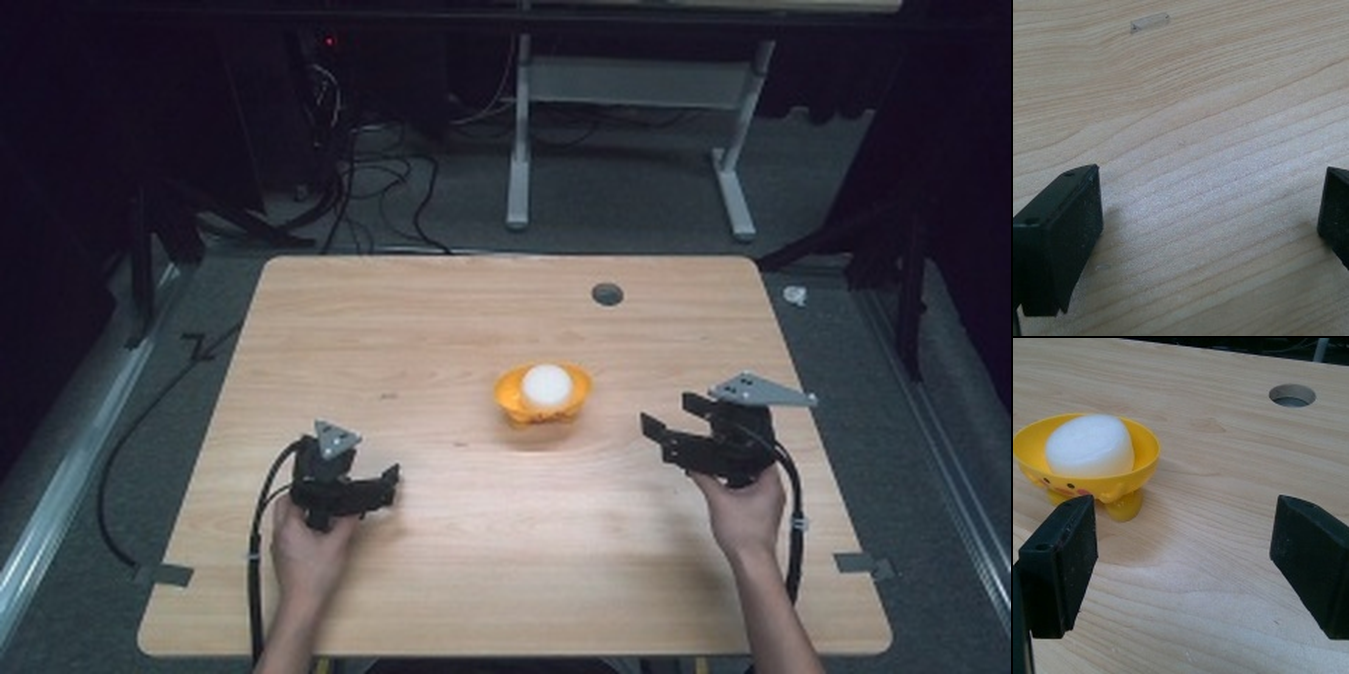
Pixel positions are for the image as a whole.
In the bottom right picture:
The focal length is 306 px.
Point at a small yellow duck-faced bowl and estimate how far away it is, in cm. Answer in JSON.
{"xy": [1106, 486], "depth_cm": 21.2}
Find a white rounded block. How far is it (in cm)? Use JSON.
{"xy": [1092, 445], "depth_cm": 21.6}
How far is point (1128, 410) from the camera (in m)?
0.360
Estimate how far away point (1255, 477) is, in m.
0.266
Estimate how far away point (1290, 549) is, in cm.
9.2
